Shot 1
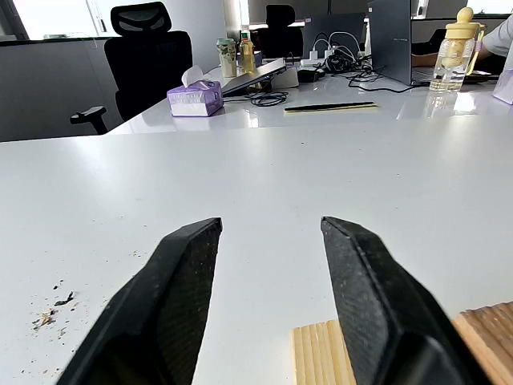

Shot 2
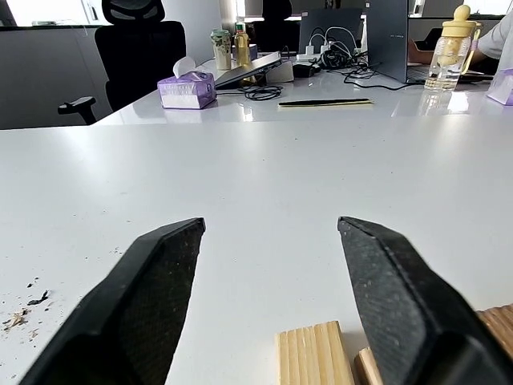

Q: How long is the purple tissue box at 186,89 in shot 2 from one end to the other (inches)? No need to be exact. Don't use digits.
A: Six inches.
